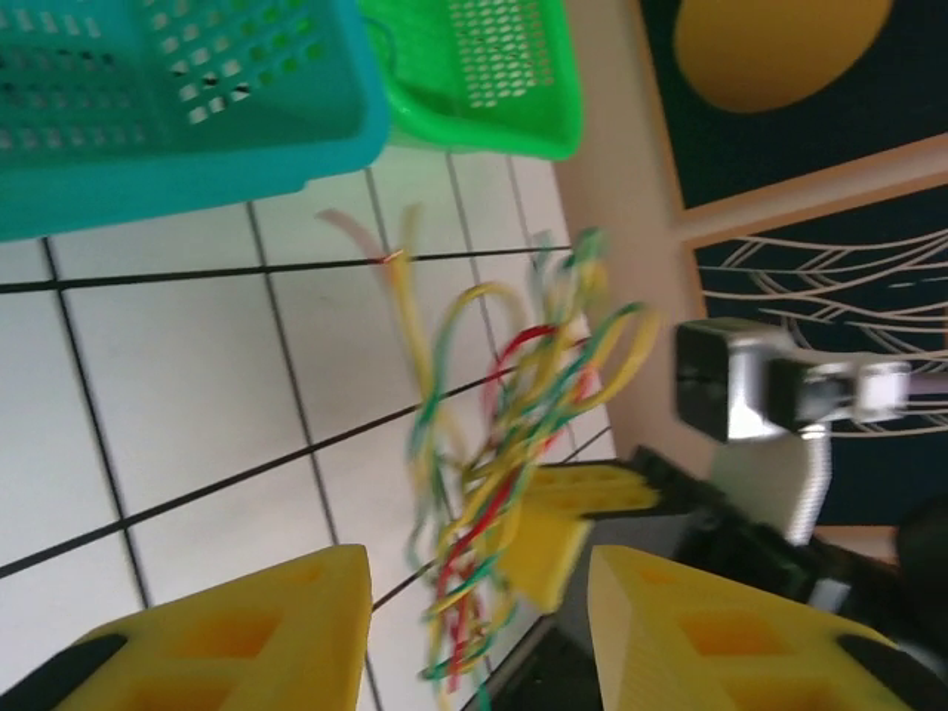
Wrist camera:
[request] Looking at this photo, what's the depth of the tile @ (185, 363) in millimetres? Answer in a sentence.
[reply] The range from the camera to the tile @ (185, 363) is 270mm.
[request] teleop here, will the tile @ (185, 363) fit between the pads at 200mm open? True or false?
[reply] true
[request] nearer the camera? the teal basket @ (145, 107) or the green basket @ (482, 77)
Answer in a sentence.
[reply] Between the teal basket @ (145, 107) and the green basket @ (482, 77), the lens is nearest to the teal basket.
